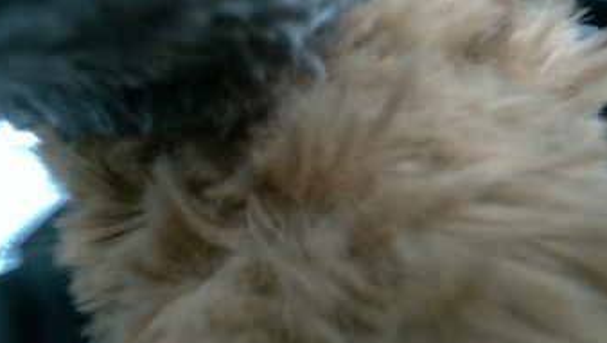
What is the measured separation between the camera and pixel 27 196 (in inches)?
13.00

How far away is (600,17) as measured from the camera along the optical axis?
0.328 m

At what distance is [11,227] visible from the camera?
12.34 inches

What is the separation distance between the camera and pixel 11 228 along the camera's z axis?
12.31 inches

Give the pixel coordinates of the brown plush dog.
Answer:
(395, 211)
